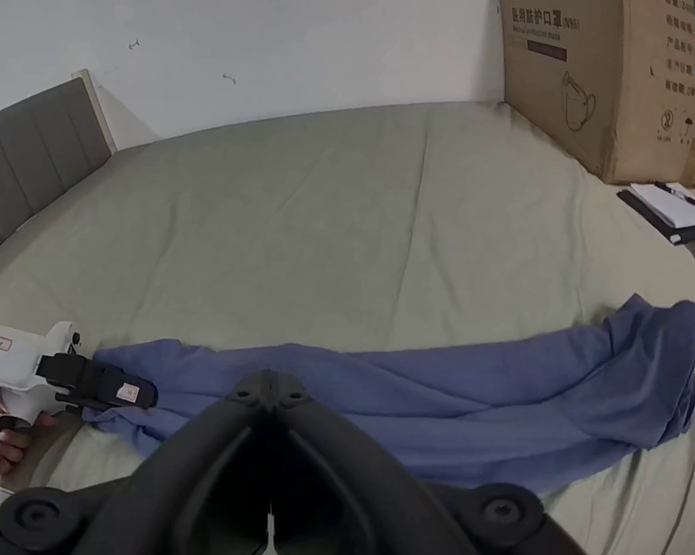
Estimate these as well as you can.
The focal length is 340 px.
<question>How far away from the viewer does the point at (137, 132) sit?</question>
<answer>It's roughly 107.6 centimeters from the lens.</answer>
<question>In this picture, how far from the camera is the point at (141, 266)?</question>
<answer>Roughly 46.1 centimeters.</answer>
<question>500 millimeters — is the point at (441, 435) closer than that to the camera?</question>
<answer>Yes.</answer>
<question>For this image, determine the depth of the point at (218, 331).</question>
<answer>I'd say 35.8 centimeters.</answer>
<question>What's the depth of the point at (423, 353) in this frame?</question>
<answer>It's roughly 31.2 centimeters from the lens.</answer>
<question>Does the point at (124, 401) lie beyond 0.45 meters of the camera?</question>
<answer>No.</answer>
